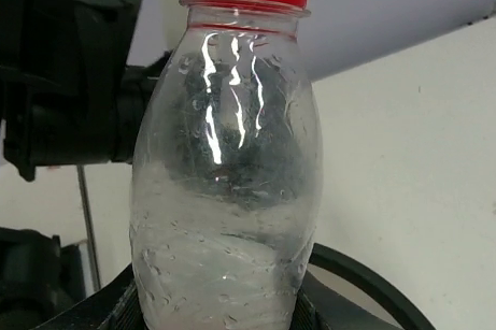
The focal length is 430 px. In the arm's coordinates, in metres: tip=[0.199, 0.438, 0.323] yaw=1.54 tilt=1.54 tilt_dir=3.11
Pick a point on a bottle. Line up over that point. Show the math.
Bottle: at (228, 205)
Going straight down, the gripper lands at: (216, 252)
Gap right in the image ≈ 0.013 m
Gap up in the image ≈ -0.022 m, ignoring height (the point only appears above the landing spot because of the viewpoint)
Image right, in the arm's axes = (cos(yaw), sin(yaw)) = (cos(1.54), sin(1.54)) = (0.031, 1.000)
Image up, in the arm's axes = (-sin(yaw), cos(yaw)) = (-1.000, 0.031)
Move = gap right · image right + gap up · image up = 0.013 · (0.031, 1.000) + (-0.022) · (-1.000, 0.031) = (0.022, 0.012) m
Goal = tip + move = (0.199, 0.438) + (0.022, 0.012) = (0.221, 0.450) m
Length of the move = √(0.022² + 0.012²) = 0.025 m
Lined up before moving (within 0.02 m)? 0.025 ≥ 0.02, so no
